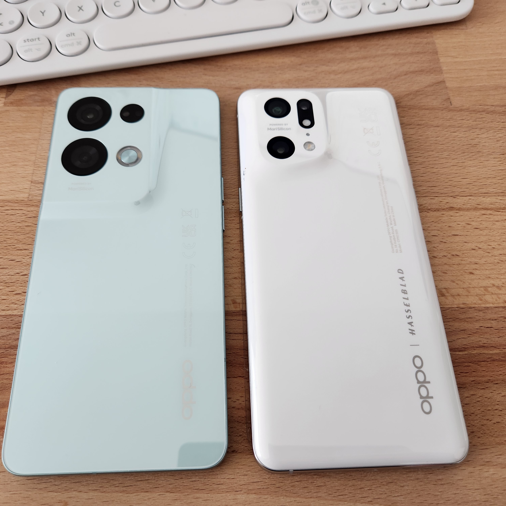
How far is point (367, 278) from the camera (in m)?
0.176
